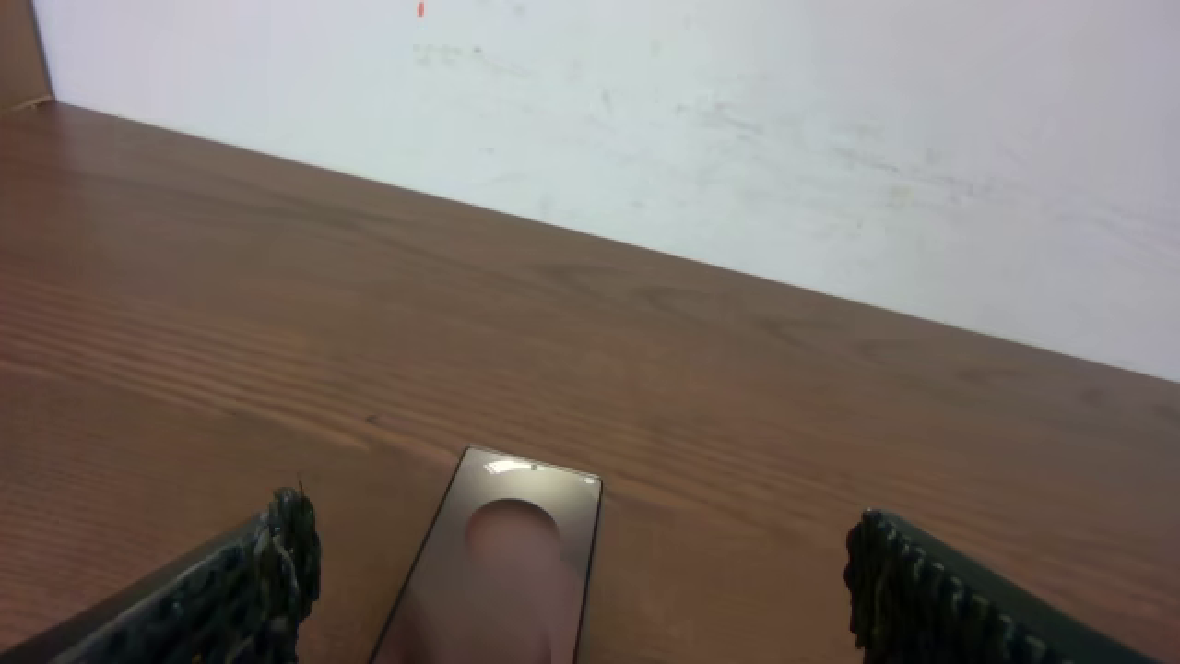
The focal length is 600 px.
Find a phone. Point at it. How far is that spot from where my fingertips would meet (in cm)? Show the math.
Where the fingertips would meet: pixel (588, 544), depth ≈ 9.5 cm
Phone: pixel (489, 605), depth ≈ 25.0 cm
Forward = object depth - fingertip depth = 25.0 - 9.5 = 15.5 cm
Right of the fingertips ≈ -4.3 cm
Down from the fingertips ≈ 8.1 cm
Distance = √(forward² + right² + down²) = √(15.5² + (-4.3)² + 8.1²) = 18.0 cm
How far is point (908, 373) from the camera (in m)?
0.53
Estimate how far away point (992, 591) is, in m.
0.07
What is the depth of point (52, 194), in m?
0.44
